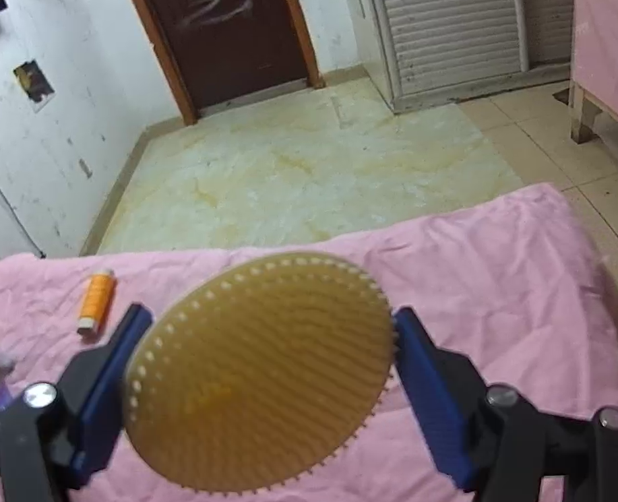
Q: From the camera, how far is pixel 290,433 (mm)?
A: It's roughly 100 millimeters from the lens.
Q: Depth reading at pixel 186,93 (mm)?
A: Maybe 2362 millimeters.
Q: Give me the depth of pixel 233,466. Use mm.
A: About 95 millimeters.
